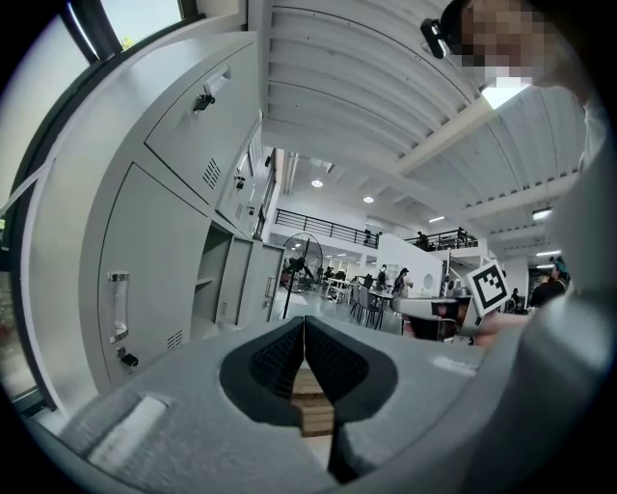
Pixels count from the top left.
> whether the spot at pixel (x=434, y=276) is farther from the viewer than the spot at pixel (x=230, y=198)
Yes.
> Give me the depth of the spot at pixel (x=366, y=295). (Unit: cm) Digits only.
277
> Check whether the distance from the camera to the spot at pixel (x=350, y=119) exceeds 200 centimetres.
No.
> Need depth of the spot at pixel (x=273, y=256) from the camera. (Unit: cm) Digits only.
67
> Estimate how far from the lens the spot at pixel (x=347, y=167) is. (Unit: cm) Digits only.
170
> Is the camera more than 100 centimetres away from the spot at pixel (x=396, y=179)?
Yes.
